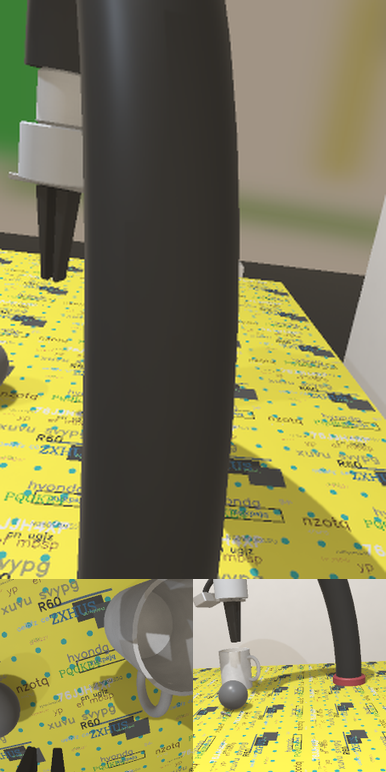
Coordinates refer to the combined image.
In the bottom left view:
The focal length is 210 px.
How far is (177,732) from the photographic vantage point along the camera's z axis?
0.921ft

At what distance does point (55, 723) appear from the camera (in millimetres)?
253

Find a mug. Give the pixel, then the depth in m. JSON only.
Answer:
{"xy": [172, 634], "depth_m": 0.230}

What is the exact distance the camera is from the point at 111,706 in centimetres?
25.4

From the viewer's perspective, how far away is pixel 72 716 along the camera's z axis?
0.25m

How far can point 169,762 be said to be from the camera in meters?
0.30

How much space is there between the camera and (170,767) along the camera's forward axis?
0.989ft

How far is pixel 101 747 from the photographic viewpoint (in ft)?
0.89

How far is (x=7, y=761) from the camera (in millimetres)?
263
